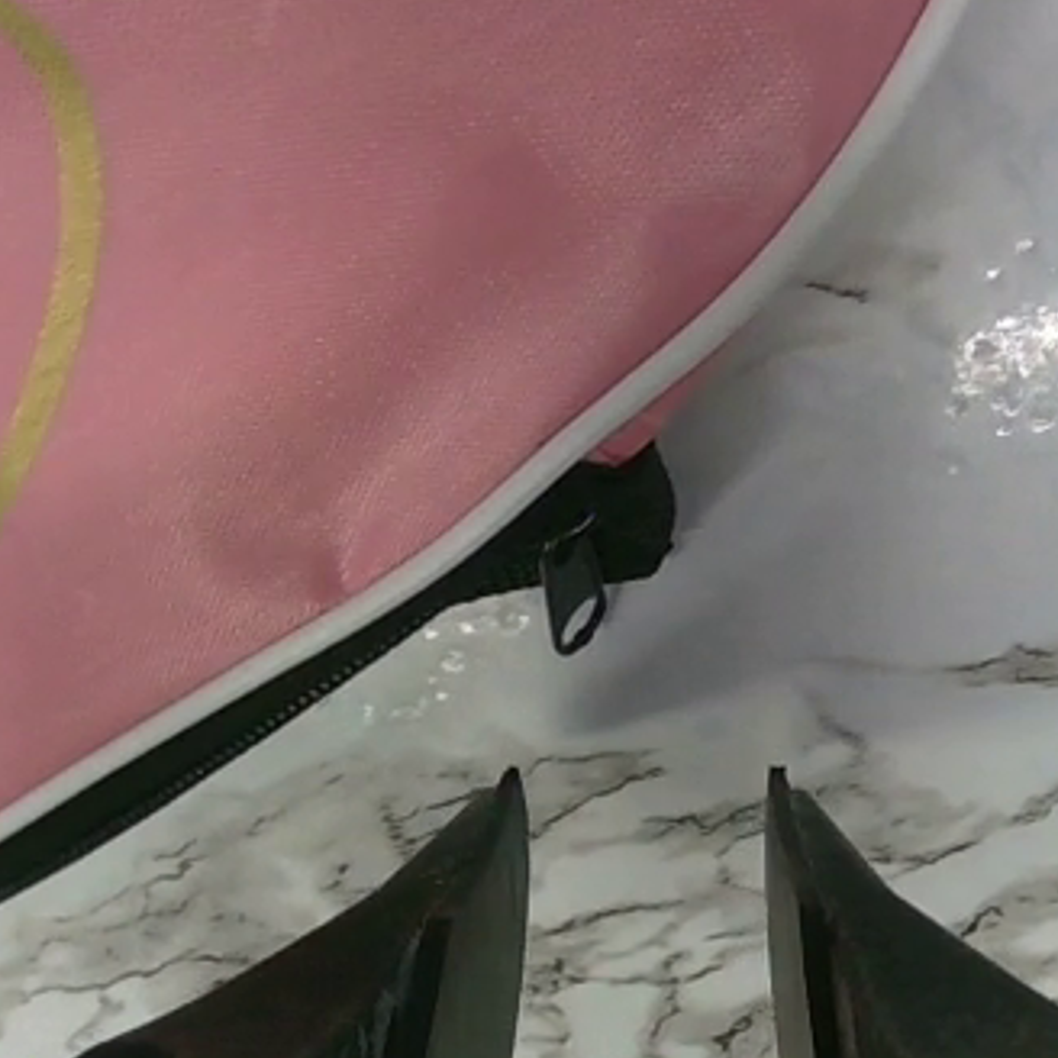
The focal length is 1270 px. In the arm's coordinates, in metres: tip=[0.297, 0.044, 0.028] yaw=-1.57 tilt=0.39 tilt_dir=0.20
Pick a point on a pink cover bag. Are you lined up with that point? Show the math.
Pink cover bag: pixel (188, 269)
Spot straight below the gripper: (658, 745)
Gap right in the image: about -0.038 m
Gap up in the image: about 0.065 m
Image right, in the arm's axes = (cos(yaw), sin(yaw)) = (cos(-1.57), sin(-1.57)) = (0.001, -1.000)
Image up, in the arm's axes = (-sin(yaw), cos(yaw)) = (1.000, 0.001)
Move = gap right * image right + gap up * image up = -0.038 * (0.001, -1.000) + 0.065 * (1.000, 0.001) = (0.065, 0.038) m
New position = tip + move = (0.297, 0.044) + (0.065, 0.038) = (0.362, 0.082) m
Distance to move = sqrt(0.065^2 + 0.038^2) = 0.075 m
Lined up (within 0.02 m)? 0.075 >= 0.02, so no
